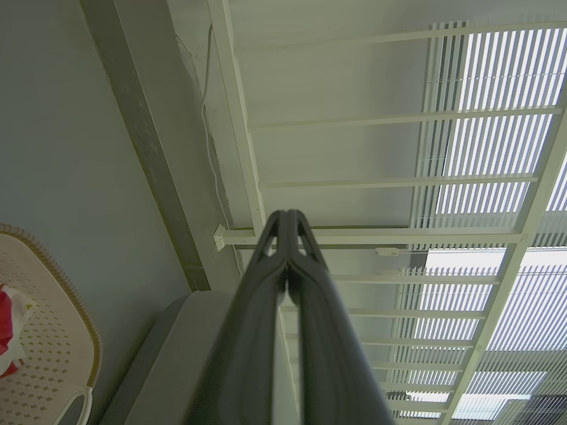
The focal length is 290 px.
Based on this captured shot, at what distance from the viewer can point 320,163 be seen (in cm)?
102.3

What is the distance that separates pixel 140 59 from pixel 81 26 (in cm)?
12.1

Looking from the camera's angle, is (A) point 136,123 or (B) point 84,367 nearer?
(B) point 84,367

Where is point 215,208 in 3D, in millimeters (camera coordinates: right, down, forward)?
(-242, -17, 1021)

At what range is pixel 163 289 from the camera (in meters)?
0.809

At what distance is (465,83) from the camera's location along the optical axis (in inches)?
30.89

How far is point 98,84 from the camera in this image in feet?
1.909

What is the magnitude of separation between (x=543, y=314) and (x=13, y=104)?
1.821 metres

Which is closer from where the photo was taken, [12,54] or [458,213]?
[12,54]

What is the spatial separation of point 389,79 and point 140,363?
1.007 metres

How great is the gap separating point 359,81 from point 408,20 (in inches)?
7.91

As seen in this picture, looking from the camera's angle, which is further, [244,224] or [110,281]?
[244,224]

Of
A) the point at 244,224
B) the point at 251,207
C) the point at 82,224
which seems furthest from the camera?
the point at 244,224

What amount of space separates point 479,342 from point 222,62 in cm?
139.7

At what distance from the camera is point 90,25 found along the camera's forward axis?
0.545m

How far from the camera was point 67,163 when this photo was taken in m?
0.514

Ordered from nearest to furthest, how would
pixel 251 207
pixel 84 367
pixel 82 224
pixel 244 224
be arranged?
1. pixel 84 367
2. pixel 82 224
3. pixel 251 207
4. pixel 244 224

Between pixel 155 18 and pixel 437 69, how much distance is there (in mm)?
760

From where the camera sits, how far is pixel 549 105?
72.7cm

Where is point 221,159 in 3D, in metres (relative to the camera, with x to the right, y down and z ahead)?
(-0.231, -0.199, 1.062)

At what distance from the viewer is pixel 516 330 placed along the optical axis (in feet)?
4.159

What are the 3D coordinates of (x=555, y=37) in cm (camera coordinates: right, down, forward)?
(70.5, -45.2, 69.6)

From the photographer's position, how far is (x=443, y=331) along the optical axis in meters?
1.236
